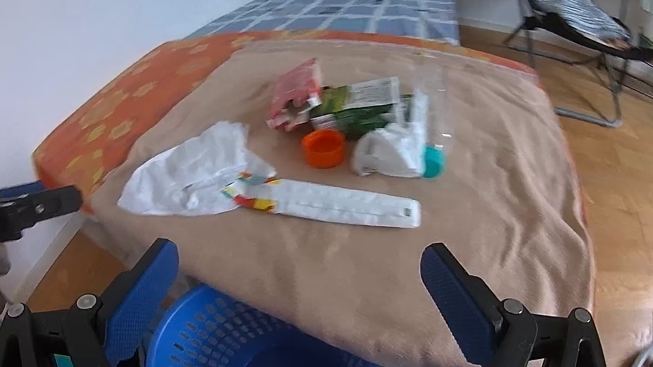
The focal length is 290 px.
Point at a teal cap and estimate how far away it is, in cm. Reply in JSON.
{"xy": [433, 161], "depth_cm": 27.9}
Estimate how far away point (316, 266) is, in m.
0.259
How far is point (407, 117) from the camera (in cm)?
34.9
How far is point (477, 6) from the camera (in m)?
1.418
